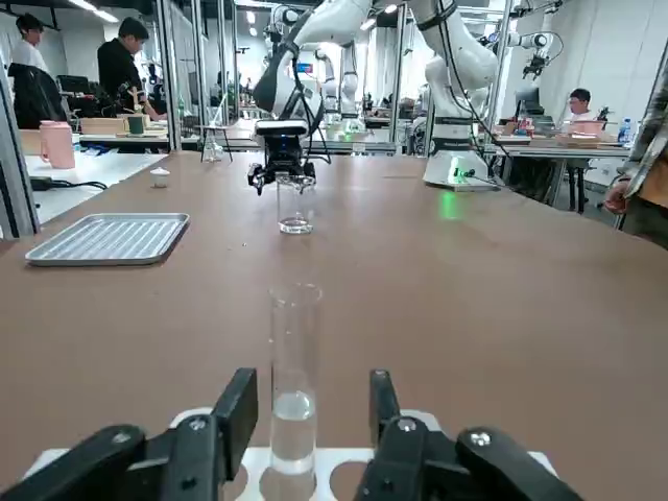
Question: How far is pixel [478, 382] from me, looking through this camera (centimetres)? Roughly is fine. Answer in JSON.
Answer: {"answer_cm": 38}

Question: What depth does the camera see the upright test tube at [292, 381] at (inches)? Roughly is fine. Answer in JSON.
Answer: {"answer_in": 6}

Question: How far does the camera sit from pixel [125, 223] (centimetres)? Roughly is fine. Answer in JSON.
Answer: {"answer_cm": 78}

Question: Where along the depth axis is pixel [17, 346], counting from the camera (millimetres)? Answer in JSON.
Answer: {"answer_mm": 405}

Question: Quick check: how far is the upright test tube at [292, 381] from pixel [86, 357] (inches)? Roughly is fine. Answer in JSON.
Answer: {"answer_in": 13}

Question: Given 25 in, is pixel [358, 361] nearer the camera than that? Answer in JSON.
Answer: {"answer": true}

